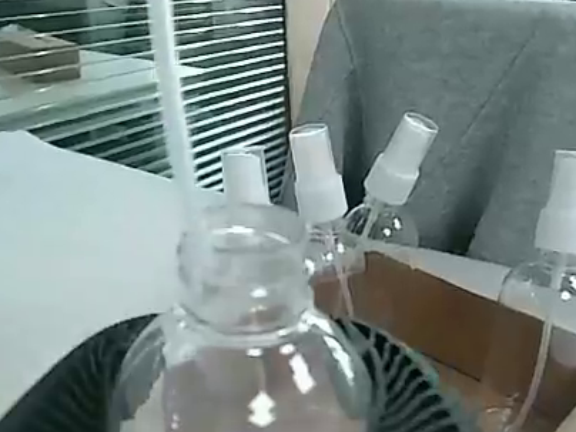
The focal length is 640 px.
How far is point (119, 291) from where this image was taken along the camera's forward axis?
0.47 m

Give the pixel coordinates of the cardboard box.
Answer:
(566, 425)

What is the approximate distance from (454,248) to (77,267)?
331 mm

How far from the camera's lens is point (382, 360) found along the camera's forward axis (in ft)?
0.36

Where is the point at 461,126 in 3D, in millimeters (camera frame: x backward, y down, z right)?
(-539, -74, 142)

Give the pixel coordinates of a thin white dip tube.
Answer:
[163,50]

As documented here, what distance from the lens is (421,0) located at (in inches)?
20.81

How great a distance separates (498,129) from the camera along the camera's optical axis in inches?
20.56

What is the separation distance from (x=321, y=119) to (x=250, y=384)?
0.54 meters

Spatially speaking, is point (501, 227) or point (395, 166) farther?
point (501, 227)

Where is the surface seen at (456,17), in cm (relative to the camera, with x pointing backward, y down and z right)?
(-51.5, -15.5, 13.2)

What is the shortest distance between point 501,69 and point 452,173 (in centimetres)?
9.5

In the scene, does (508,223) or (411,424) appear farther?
(508,223)

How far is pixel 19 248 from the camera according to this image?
51.6cm

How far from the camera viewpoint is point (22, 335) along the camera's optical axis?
416 millimetres

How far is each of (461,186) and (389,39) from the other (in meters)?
0.14

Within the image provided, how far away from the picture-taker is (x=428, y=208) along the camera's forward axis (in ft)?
1.93

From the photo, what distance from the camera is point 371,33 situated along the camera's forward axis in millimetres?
565

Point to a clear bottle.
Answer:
(241, 384)

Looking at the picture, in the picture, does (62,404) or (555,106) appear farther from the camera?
(555,106)
